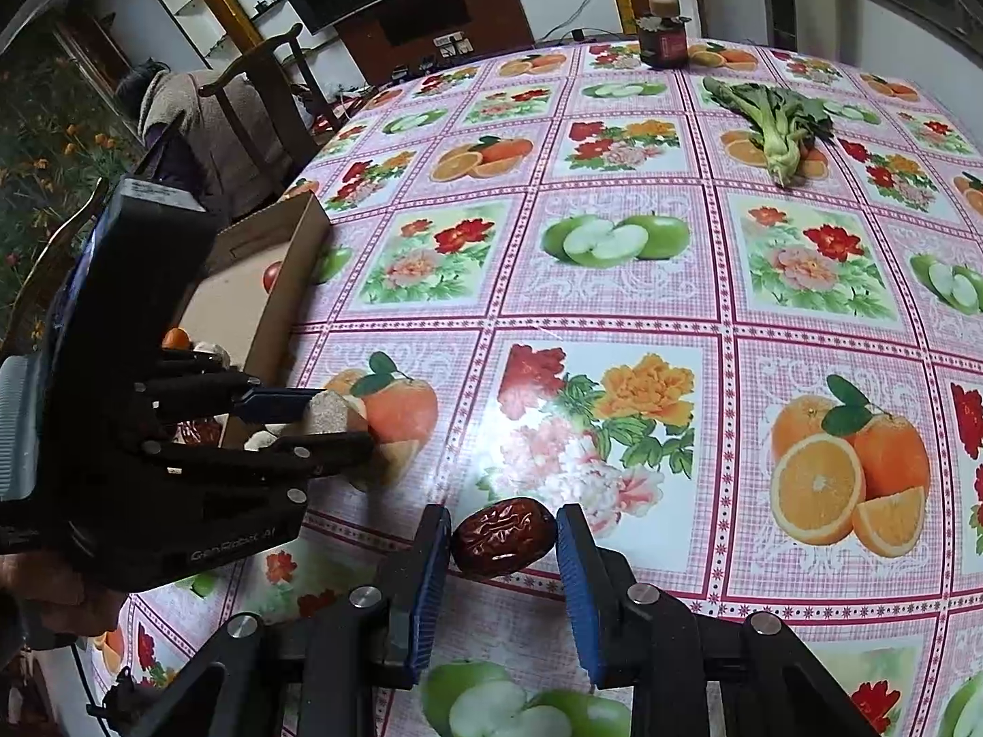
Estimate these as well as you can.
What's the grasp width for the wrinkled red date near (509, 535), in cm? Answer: My estimate is 2.1 cm.
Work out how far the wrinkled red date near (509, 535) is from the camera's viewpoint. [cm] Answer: It's 11.5 cm away.
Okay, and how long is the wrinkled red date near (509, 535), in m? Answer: 0.032 m or so.
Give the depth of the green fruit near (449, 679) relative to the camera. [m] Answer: Its depth is about 0.146 m.
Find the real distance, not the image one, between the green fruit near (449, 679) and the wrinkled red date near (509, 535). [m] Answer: I get 0.086 m.
